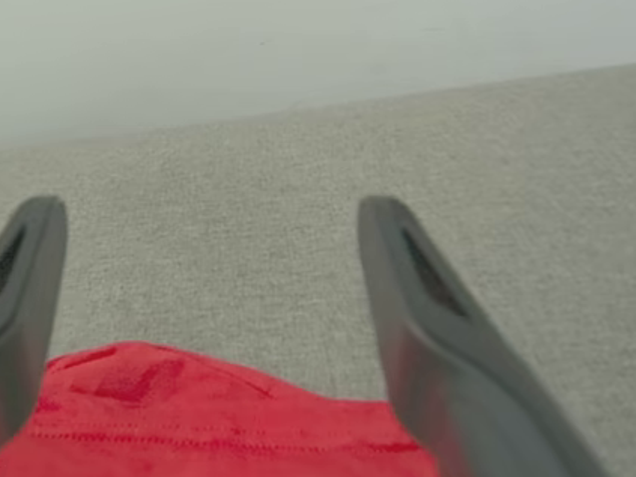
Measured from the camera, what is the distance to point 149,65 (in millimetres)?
634

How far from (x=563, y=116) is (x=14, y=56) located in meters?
0.455

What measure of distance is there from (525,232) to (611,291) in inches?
1.81

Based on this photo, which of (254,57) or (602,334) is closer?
(602,334)

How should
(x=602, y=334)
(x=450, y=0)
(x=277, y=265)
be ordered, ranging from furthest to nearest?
1. (x=450, y=0)
2. (x=277, y=265)
3. (x=602, y=334)

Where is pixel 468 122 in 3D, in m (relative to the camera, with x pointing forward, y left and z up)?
(0.439, -0.086, 0.068)

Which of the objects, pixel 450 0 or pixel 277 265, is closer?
pixel 277 265

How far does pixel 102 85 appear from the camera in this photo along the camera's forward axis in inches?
25.23

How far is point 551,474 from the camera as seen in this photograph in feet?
0.237

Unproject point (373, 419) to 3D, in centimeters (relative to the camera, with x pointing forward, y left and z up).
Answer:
(26.6, -1.8, -6.2)

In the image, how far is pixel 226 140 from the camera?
17.60 inches

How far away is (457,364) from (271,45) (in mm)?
580

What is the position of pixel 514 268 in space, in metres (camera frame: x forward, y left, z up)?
(0.329, -0.082, -0.012)

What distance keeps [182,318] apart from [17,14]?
1.343 feet

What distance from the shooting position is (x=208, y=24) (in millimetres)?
615

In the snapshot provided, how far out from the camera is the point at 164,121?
66.7cm

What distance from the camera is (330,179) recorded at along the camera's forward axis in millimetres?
396

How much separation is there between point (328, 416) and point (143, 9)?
1.471ft

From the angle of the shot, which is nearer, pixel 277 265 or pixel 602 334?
pixel 602 334

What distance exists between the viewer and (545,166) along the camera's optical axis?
39.2 cm

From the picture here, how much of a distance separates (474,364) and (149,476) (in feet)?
0.617

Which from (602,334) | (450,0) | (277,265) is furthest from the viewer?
(450,0)

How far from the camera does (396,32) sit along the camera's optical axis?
2.082 ft
